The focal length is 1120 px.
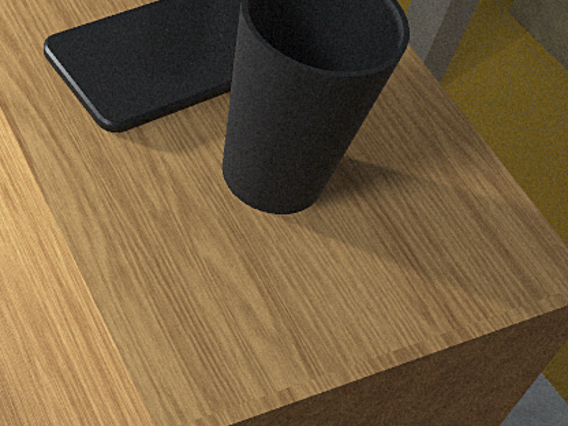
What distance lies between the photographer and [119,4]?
26.13 inches

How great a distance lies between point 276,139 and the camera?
1.766 feet

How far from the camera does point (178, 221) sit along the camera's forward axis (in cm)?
57.0

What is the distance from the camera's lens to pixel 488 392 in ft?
2.127

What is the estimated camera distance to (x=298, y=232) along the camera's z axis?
584 mm

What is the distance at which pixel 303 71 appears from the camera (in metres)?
0.496
